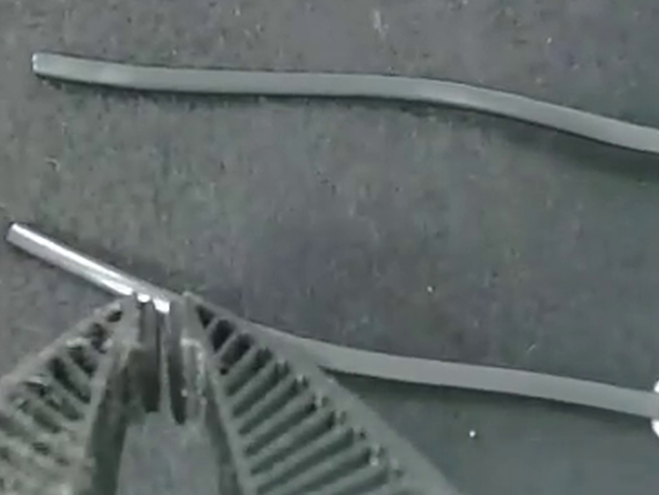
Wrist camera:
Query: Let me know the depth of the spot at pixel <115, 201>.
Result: 0.163 m.
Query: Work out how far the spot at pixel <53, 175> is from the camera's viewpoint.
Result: 0.162 m.
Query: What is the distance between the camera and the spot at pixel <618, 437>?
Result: 0.171 m.
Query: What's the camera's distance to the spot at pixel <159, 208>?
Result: 0.165 m.
